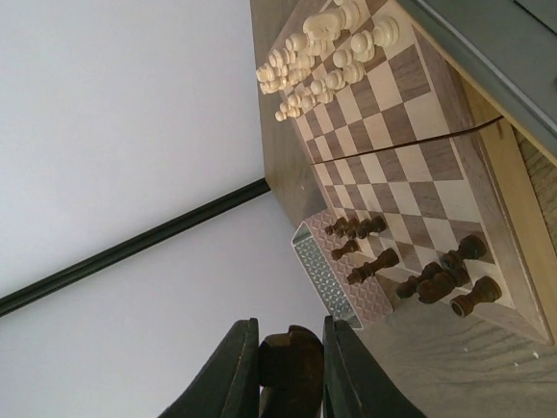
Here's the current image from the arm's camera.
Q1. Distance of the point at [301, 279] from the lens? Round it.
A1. Measured from the camera, the point at [301, 279] is 87 centimetres away.

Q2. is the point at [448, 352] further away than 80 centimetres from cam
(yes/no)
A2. No

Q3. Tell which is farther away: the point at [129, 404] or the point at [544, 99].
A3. Ranking the point at [129, 404] and the point at [544, 99] by depth, the farther comes out as the point at [129, 404].

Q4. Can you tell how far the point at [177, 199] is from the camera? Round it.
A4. The point at [177, 199] appears at a camera distance of 85 centimetres.

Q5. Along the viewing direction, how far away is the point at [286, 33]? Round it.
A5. Looking through the camera, the point at [286, 33] is about 37 centimetres away.

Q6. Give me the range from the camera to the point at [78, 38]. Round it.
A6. The camera's distance to the point at [78, 38] comes out to 47 centimetres.

